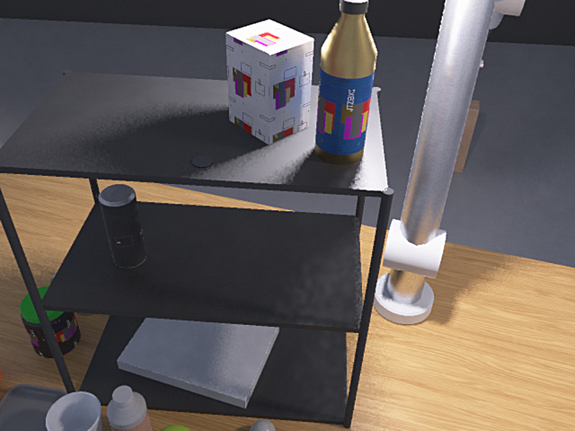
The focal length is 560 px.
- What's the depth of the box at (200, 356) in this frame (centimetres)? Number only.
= 103.8
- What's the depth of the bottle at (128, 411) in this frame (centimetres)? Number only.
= 87.1
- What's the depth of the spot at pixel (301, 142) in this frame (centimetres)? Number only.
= 73.2
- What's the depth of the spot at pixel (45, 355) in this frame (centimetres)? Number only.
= 105.7
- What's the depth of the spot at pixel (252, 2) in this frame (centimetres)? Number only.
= 392.9
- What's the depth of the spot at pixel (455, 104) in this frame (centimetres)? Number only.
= 91.4
